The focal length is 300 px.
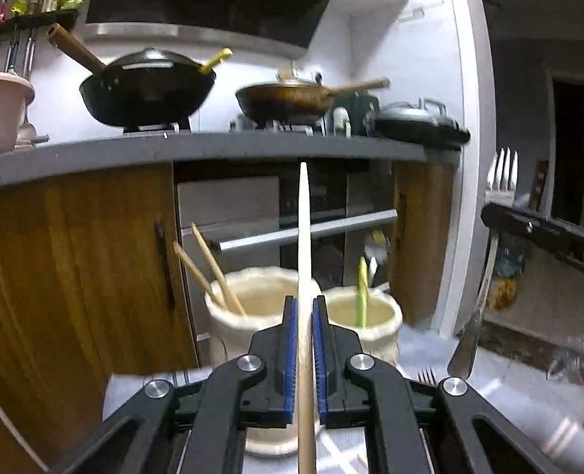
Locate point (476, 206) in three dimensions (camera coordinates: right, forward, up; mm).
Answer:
(722, 994, 121)

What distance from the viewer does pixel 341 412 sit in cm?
6.5

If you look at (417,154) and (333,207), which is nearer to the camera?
(333,207)

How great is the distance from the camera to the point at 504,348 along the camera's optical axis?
39.09 inches

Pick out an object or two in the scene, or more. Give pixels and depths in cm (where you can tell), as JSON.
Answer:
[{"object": "cream ceramic two-pot holder", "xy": [253, 303], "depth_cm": 24.3}, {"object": "pale wooden chopstick", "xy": [303, 227], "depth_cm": 16.0}, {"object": "yellow utensil", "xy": [361, 289], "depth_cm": 27.7}, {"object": "silver fork", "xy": [481, 294]}, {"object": "grey checked cloth", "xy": [120, 391], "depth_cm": 27.6}, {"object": "gold fork", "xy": [426, 373], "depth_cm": 31.1}]

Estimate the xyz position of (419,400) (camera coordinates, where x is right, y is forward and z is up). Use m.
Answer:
(0.035, 0.067, -0.046)

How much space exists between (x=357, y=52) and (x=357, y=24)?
0.172 m

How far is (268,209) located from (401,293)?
0.626 metres

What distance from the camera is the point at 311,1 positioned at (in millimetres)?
899

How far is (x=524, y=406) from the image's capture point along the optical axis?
21.7 centimetres

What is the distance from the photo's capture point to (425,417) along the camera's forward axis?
0.207 feet

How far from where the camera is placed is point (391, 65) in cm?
114.6

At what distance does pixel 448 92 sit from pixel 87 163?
1.210m

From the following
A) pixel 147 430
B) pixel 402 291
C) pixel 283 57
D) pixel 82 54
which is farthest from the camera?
pixel 283 57

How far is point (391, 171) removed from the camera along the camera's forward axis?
792 mm

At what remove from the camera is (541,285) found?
152.9 cm

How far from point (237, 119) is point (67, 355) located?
97.2 centimetres

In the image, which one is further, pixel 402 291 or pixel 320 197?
pixel 402 291
